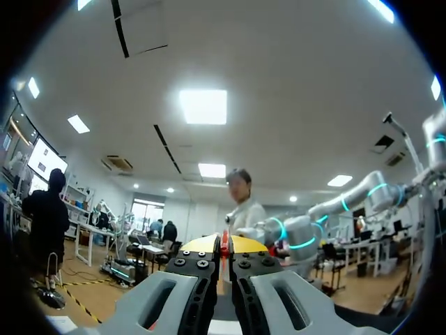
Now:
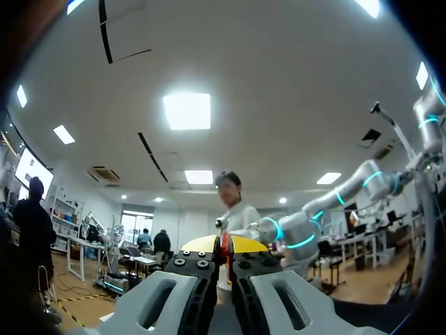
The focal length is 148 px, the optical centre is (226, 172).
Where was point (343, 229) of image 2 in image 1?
[349, 233]
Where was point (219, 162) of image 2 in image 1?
[233, 158]
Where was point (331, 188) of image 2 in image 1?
[340, 192]
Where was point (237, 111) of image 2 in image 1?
[253, 108]
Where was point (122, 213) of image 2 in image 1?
[133, 201]
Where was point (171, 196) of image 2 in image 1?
[183, 187]
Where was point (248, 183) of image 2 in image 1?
[259, 178]
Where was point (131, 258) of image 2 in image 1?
[140, 246]
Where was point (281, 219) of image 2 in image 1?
[286, 220]
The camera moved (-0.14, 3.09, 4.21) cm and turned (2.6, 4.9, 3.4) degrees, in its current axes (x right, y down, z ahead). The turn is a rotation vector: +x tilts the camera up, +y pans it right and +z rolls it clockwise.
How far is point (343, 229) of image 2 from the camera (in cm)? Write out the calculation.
Match in image 1: (349, 233)
Lens distortion: too large to triangulate
Depth by eye ≈ 407.7 cm
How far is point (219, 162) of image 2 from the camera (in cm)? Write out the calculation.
Match in image 1: (233, 158)
Lens distortion: small
Corrected for the turn = (233, 158) rotated by (-2.6, -4.9, -3.4) degrees = (220, 165)
Parallax in y = 165 - 162 = 3 px, too small to triangulate
Depth by eye ≈ 289.0 cm
